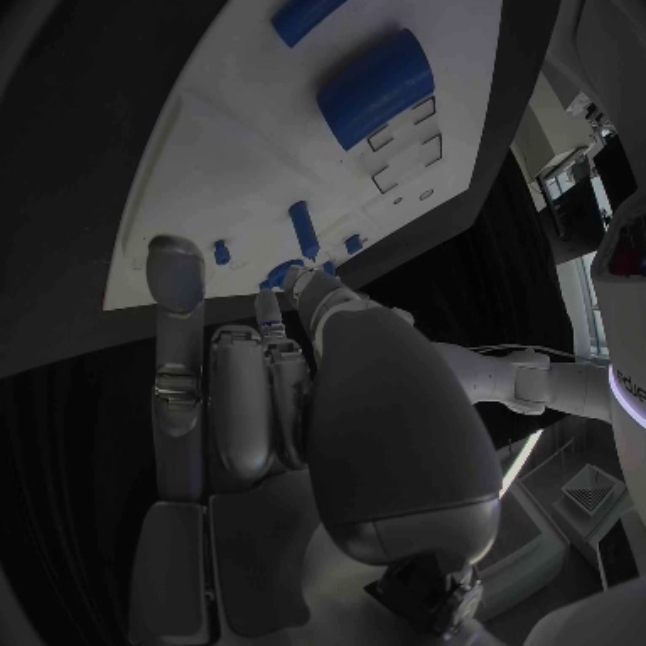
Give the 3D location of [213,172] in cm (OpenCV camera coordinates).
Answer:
(-6.3, -7.0, 11.3)

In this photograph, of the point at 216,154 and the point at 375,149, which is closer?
the point at 216,154

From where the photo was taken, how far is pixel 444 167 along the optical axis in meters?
0.229

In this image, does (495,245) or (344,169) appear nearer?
(344,169)

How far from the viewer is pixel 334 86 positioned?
0.093m

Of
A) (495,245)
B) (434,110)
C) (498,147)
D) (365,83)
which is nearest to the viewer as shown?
(365,83)

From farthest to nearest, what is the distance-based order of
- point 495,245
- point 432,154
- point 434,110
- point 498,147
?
point 495,245, point 498,147, point 432,154, point 434,110

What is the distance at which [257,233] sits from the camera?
7.69 inches

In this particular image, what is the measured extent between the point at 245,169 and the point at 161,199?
0.172 ft

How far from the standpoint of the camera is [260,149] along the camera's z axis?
0.385ft

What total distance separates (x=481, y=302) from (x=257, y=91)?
165.5cm

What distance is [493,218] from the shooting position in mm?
1137

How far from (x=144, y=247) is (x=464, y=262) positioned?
161.7 cm

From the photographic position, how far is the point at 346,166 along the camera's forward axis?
17.9cm

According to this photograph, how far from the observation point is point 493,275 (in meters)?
1.233

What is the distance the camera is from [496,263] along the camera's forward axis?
120.1 cm

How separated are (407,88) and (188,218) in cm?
14.4

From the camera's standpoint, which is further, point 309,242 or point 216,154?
point 309,242

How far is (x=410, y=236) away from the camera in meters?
0.470

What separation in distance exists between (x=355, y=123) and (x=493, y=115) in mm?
197

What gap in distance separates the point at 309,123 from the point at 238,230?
89mm

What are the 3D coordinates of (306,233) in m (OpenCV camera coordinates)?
(-0.014, -0.059, 0.182)

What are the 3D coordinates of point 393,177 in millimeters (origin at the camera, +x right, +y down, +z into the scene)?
(64, -106, 186)
